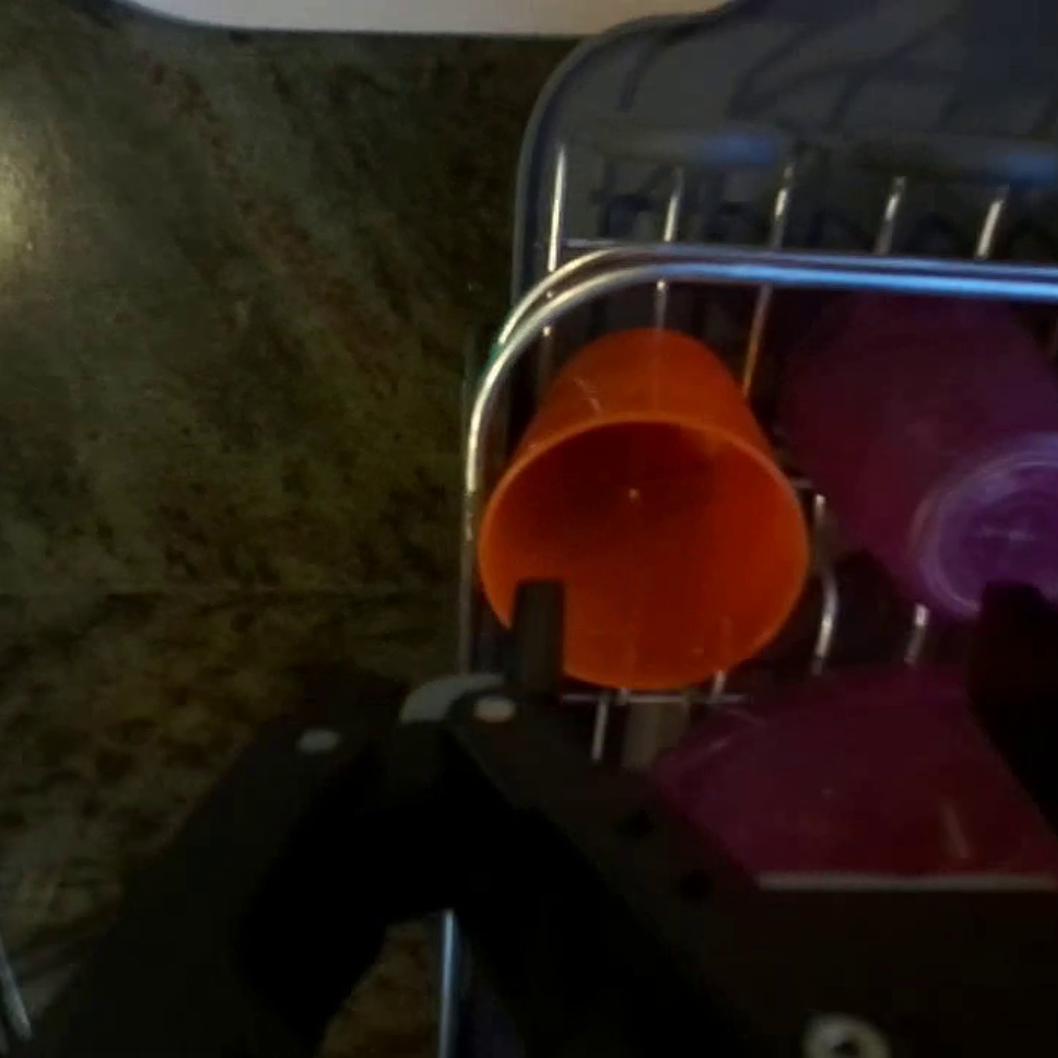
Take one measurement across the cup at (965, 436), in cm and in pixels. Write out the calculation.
True size ~ 6.6 cm
Endpoints: (839, 527), (1055, 373)
Size in the image = sqrt((1055 - 839)**2 + (527 - 373)**2) = 265 px
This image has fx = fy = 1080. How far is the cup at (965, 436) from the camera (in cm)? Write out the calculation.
Depth = focal length * true size / size in the image = 1080 * 6.6 / 265 = 26.9 cm
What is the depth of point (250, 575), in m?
0.41
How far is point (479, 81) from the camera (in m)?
0.32
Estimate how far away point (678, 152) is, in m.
0.31
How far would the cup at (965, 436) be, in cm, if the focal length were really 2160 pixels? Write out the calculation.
Depth = focal length * true size / size in the image = 2160 * 6.6 / 265 = 53.8 cm
